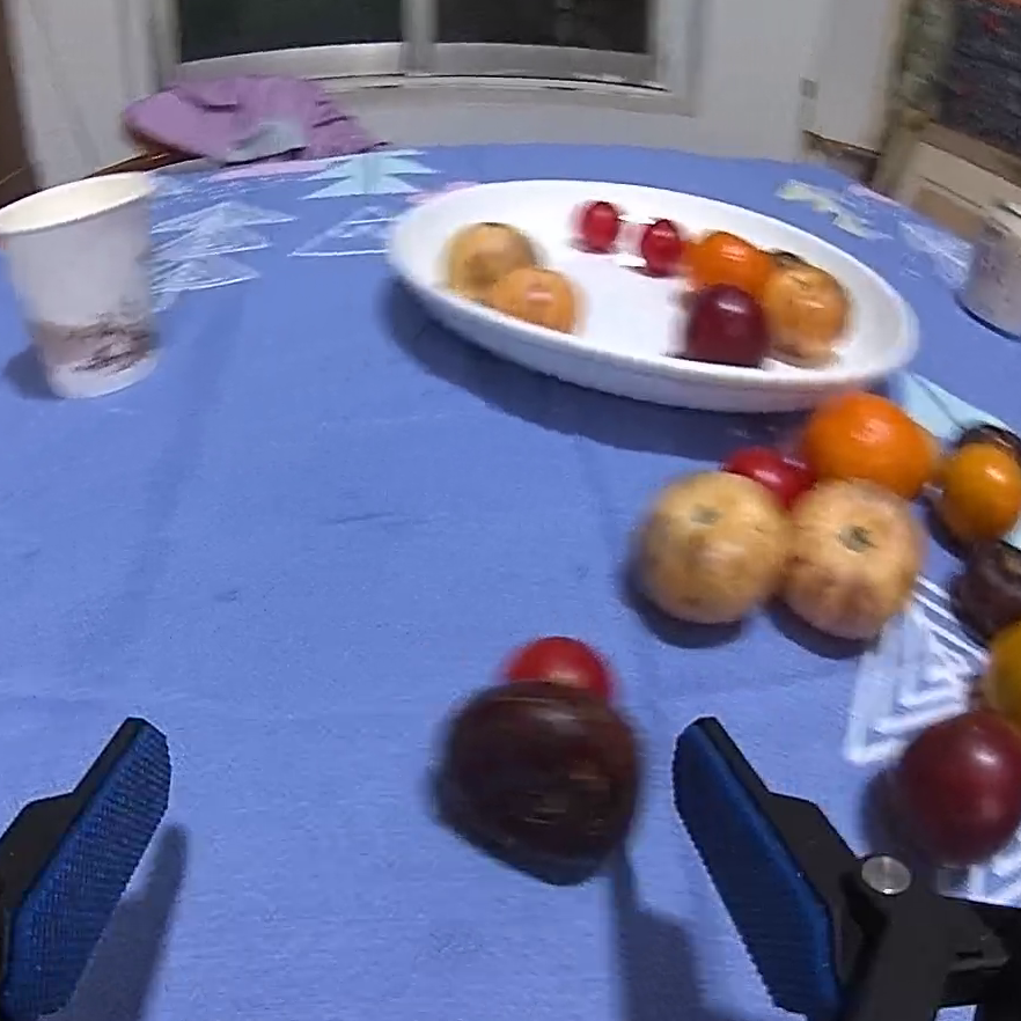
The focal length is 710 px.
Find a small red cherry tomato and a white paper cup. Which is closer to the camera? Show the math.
Small red cherry tomato: pixel (555, 658), depth ~ 15.1 cm
White paper cup: pixel (72, 240), depth ~ 22.9 cm
Depths: 15.1 < 22.9
Answer: small red cherry tomato
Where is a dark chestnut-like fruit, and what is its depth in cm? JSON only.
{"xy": [542, 768], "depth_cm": 11.8}
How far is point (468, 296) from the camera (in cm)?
29.9
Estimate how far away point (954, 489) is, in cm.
19.8
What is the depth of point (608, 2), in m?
1.177
